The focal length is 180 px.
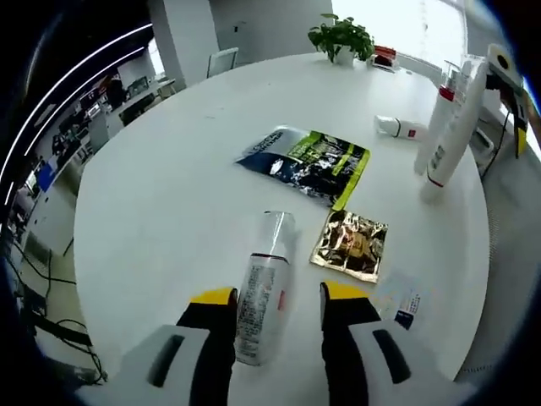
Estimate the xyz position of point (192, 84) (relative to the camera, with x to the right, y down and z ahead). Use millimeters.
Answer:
(-1203, -1727, 1992)

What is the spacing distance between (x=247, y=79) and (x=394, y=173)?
62.8 cm

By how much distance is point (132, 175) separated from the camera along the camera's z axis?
27.1 centimetres

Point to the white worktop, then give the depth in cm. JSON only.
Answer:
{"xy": [161, 194], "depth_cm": 22.1}

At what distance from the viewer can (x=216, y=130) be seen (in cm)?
30.9

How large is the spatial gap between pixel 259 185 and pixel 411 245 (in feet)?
0.59

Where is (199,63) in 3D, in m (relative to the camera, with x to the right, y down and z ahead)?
(-1.102, -2.054, 1.867)

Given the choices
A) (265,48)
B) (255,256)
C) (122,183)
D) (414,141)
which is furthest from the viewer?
(265,48)

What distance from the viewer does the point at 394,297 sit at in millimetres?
111

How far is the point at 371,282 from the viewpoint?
12.4 cm

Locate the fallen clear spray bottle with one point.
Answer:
(264,288)

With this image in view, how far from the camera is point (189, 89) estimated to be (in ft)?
2.20

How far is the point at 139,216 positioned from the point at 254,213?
6.85 inches

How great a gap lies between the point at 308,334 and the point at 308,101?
0.41 metres

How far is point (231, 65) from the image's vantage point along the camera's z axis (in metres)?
1.05

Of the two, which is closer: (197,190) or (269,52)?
(197,190)

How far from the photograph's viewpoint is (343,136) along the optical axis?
25.2cm

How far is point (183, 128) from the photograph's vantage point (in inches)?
13.74
